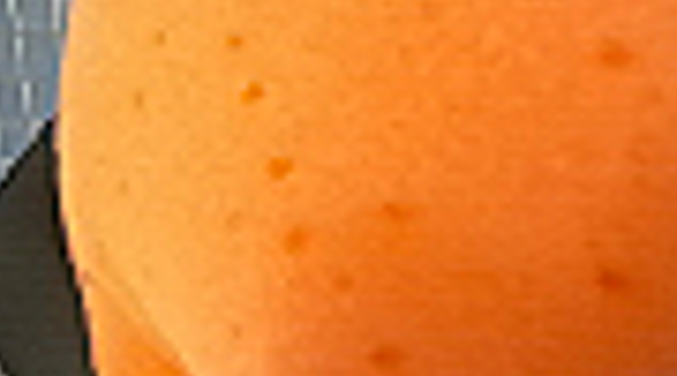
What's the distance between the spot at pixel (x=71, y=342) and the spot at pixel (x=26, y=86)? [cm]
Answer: 30.5 cm
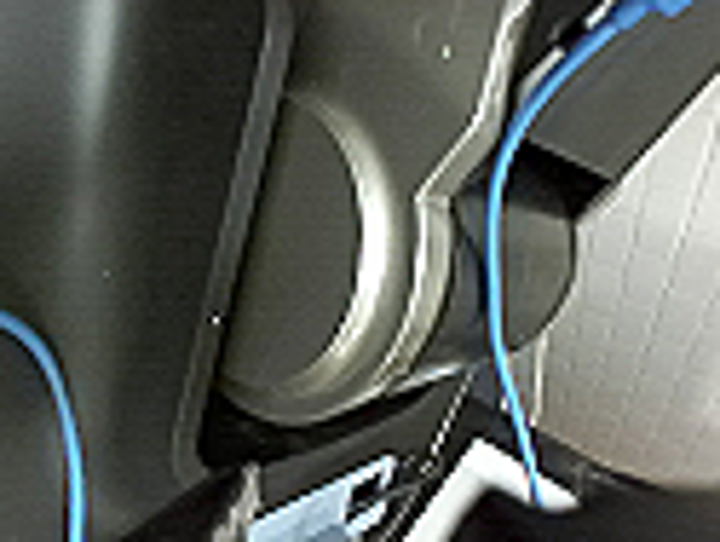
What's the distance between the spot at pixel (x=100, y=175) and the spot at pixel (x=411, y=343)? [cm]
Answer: 11.2 cm
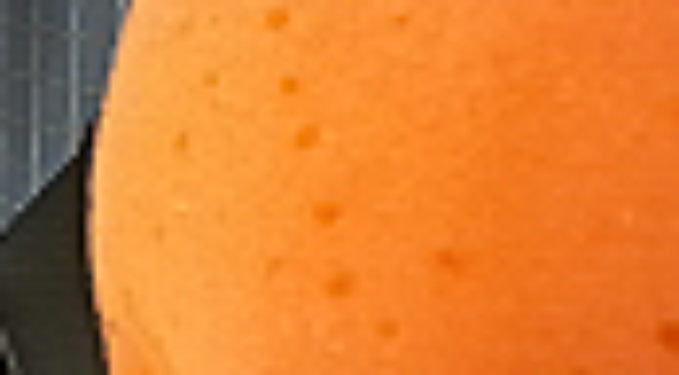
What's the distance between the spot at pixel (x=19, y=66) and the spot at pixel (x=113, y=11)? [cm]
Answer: 13.8 cm
